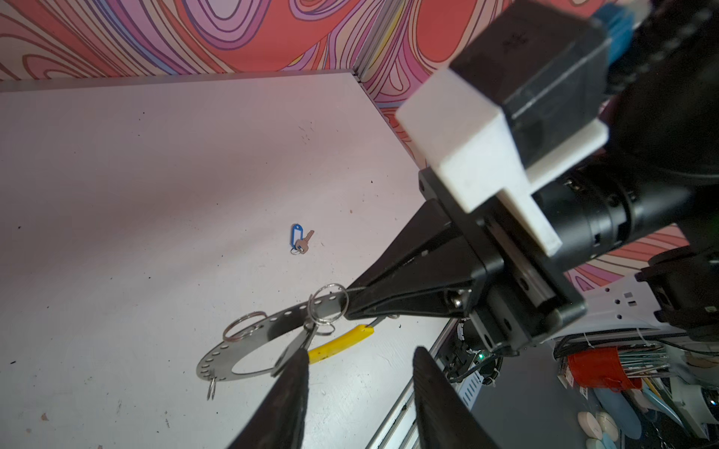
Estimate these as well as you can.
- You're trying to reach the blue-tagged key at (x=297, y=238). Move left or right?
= left
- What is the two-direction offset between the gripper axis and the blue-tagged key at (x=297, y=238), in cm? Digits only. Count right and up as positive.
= (-11.7, -15.8)
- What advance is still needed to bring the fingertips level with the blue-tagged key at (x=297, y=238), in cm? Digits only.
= 36.0
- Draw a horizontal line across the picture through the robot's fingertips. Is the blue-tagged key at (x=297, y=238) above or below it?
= above
